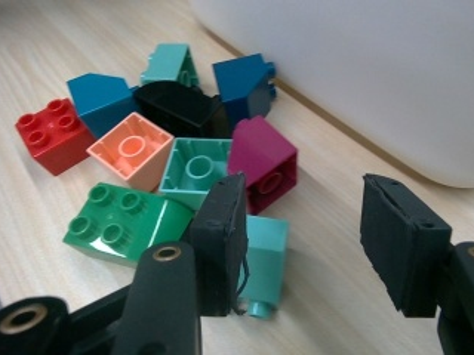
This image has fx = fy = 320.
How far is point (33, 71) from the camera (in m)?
0.23
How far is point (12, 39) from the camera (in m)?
0.25
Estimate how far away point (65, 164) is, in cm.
18.0
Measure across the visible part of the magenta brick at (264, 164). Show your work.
True size ≈ 4.2 cm
Edges: (241, 121), (281, 195)
Apparent size = √((281 − 241)² + (195 − 121)²) = 84 px
